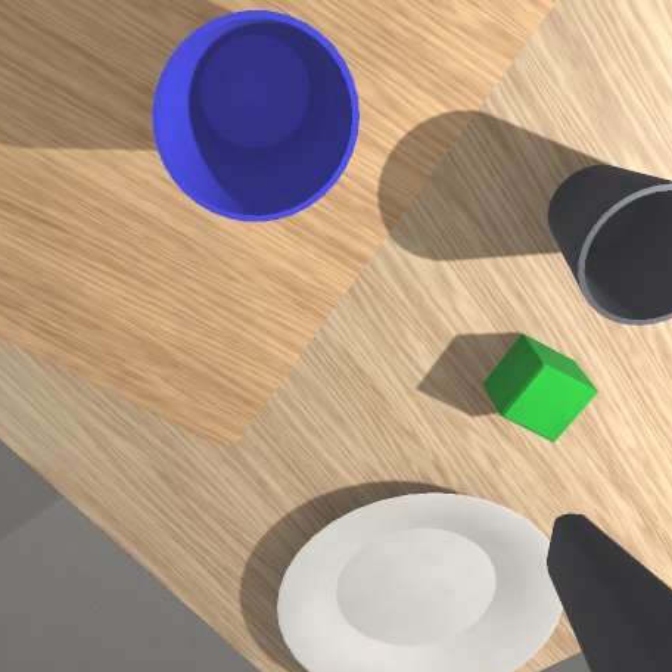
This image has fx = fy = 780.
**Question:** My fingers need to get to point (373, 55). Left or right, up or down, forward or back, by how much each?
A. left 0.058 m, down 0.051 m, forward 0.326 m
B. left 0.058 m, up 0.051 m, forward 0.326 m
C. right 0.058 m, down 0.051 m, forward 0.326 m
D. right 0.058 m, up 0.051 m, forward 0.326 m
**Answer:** D. right 0.058 m, up 0.051 m, forward 0.326 m

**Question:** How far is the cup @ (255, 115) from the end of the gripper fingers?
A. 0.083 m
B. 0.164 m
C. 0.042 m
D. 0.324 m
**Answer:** D. 0.324 m

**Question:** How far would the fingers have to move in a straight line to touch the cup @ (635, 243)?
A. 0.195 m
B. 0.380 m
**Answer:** B. 0.380 m

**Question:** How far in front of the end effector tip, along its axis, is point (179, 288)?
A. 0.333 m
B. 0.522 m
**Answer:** A. 0.333 m

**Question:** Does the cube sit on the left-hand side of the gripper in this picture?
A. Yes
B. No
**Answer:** B. No

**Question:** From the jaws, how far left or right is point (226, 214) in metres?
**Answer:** Left 0.014 m

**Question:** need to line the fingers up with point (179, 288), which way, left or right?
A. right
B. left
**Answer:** B. left

